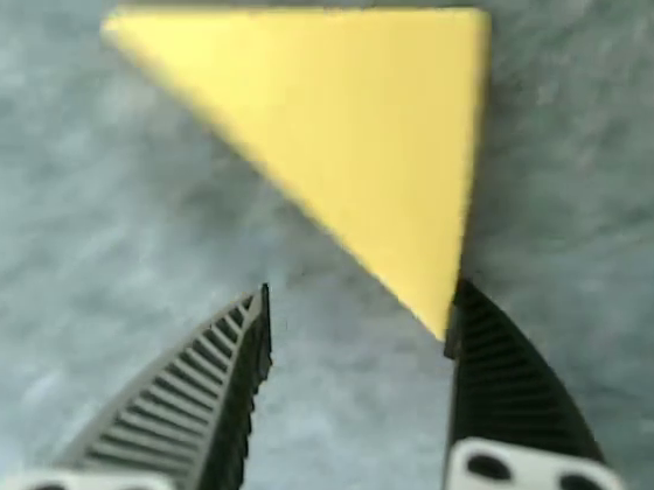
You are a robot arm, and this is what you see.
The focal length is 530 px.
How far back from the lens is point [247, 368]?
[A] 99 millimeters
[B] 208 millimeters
[A]
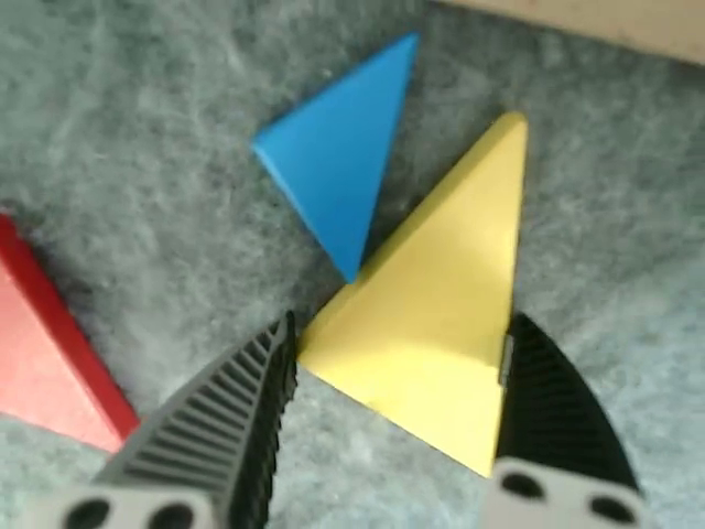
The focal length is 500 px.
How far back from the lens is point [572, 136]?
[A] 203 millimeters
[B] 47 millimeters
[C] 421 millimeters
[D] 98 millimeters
[D]
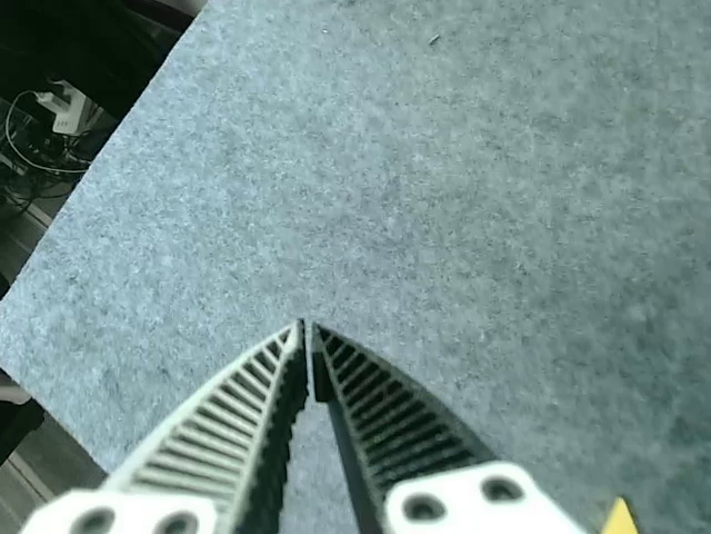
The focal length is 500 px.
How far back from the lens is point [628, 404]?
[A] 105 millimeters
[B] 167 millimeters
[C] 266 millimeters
[C]
